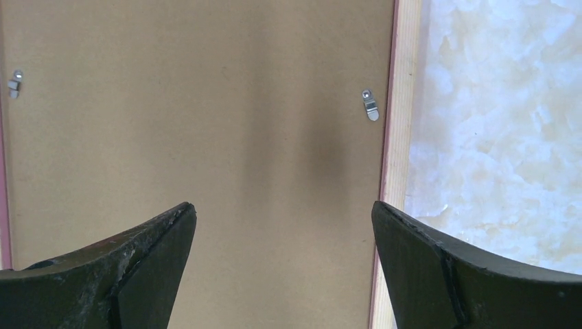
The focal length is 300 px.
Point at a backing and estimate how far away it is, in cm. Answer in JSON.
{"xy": [206, 123], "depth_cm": 23.8}
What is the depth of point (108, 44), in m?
0.237
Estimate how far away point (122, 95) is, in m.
0.241
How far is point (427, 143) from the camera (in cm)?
22.8
